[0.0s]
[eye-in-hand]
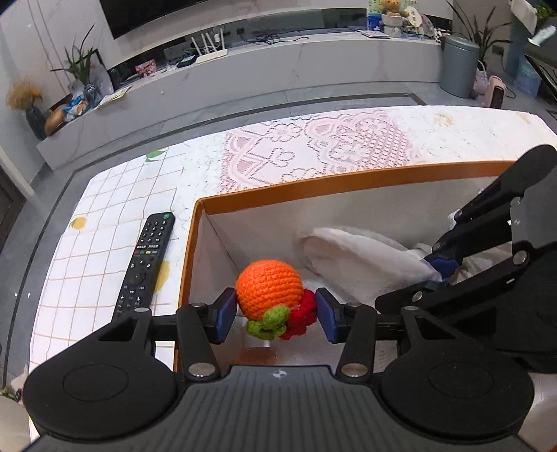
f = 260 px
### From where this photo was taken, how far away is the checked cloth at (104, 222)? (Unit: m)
0.350

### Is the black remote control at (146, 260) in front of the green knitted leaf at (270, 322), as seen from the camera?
no

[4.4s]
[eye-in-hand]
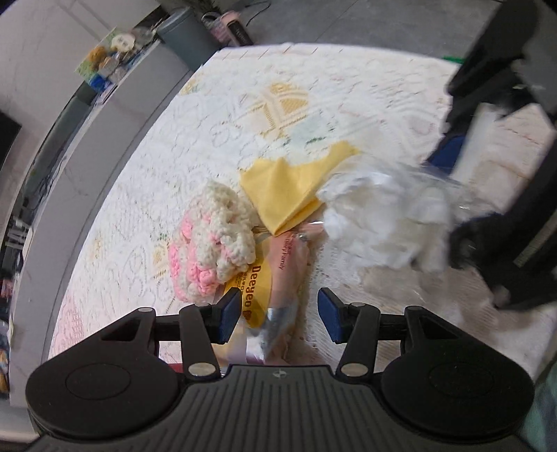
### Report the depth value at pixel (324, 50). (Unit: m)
0.259

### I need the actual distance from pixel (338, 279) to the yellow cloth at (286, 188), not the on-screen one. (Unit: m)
0.076

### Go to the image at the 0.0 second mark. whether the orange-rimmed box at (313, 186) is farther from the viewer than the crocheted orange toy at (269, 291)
yes

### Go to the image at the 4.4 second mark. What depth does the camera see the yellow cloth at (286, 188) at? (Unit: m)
0.189

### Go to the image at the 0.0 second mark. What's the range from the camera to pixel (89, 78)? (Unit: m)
1.161

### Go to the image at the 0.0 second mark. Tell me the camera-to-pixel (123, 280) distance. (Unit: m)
0.262

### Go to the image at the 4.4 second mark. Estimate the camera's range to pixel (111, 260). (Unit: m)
0.288

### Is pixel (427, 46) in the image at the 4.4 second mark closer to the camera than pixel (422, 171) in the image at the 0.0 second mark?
no

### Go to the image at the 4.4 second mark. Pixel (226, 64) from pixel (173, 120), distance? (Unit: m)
0.123

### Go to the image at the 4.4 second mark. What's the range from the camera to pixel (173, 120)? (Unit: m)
0.337

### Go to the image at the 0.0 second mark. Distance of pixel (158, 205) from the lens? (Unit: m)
0.350

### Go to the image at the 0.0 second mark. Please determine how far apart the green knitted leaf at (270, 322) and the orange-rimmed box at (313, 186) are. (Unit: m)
0.100

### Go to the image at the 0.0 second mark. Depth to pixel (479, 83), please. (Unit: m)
1.110

